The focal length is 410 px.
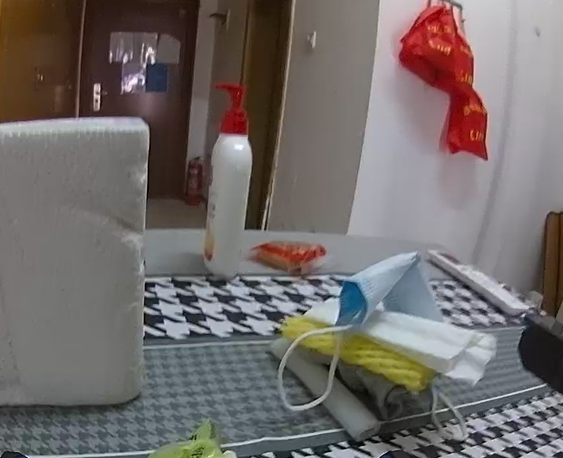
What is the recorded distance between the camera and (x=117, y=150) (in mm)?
174

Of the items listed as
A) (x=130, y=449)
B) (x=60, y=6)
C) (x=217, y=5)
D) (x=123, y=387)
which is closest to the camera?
(x=130, y=449)

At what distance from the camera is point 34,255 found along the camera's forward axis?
6.75 inches

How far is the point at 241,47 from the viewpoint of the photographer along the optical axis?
9.279ft

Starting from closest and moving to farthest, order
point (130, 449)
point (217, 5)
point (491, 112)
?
point (130, 449) < point (491, 112) < point (217, 5)

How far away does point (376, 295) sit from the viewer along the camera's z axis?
0.782 ft

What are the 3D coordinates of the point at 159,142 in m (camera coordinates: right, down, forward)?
(-1.111, -0.860, 3.728)

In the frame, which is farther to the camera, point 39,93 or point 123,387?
point 39,93

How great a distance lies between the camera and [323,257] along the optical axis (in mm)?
498

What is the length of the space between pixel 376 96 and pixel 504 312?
3.691 feet

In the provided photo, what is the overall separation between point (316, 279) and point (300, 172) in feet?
5.051

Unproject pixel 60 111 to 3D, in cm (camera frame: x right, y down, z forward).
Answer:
(-143.8, -89.4, 244.3)

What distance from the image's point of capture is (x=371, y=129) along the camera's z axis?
1.477 meters

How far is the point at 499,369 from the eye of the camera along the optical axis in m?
0.345

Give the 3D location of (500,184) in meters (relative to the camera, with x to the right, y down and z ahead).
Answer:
(1.073, -0.279, 1.804)

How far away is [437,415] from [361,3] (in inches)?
63.06

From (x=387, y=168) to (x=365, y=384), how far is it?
1.387 meters

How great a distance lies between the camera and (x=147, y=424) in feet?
0.677

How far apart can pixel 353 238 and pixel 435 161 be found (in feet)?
3.721

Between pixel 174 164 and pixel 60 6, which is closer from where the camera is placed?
pixel 60 6

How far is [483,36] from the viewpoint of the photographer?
5.007ft

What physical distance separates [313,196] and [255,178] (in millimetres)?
1202

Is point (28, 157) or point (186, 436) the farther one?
point (186, 436)
